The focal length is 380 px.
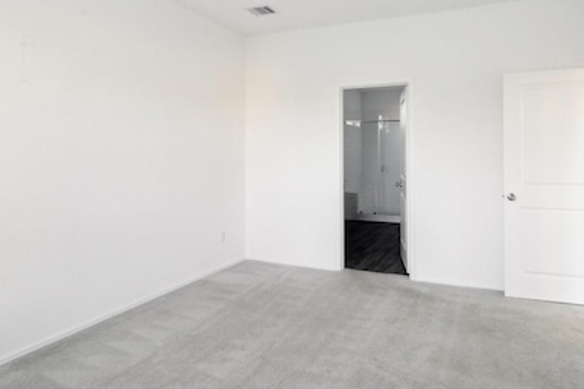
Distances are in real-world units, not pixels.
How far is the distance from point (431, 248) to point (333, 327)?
4.81 feet

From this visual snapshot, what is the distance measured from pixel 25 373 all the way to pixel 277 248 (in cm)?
256

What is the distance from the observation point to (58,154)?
2.89 metres

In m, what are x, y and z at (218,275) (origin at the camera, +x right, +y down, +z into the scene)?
(-0.74, 0.83, 4.28)

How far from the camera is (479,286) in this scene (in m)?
3.61

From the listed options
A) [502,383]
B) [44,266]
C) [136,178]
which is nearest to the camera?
[502,383]

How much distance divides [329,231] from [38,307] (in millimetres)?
2604

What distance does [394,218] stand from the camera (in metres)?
7.20

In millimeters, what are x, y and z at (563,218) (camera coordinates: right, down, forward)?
(2376, 203, 3056)

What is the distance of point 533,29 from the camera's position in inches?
123

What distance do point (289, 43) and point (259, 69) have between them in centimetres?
50

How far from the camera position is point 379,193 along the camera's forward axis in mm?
7312

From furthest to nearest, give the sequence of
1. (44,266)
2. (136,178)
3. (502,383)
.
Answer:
(136,178), (44,266), (502,383)

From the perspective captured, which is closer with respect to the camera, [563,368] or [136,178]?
[563,368]

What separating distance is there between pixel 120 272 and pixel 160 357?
1009 millimetres

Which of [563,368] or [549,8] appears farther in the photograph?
[549,8]

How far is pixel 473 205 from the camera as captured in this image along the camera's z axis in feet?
11.7

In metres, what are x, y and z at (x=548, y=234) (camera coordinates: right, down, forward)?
(2.27, 0.35, 3.13)

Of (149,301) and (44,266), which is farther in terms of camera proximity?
(149,301)

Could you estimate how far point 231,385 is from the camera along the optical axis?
2.33 meters

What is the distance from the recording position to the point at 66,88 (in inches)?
113

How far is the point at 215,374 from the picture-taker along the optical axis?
2.45m

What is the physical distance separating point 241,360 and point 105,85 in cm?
230
